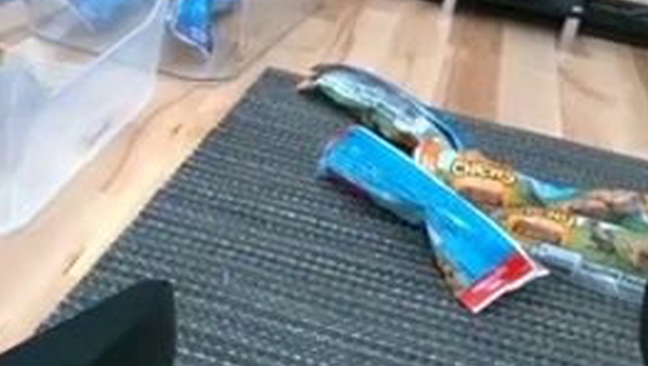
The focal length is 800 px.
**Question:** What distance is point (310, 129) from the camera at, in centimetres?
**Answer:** Around 47.6 cm.

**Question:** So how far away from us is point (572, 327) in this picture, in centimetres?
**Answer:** Around 35.3 cm.

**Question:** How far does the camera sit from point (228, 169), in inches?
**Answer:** Around 16.7 in.

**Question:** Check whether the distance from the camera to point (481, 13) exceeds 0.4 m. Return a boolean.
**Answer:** True

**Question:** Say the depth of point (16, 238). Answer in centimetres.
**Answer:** Around 35.2 cm.

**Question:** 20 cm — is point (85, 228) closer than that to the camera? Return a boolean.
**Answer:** False

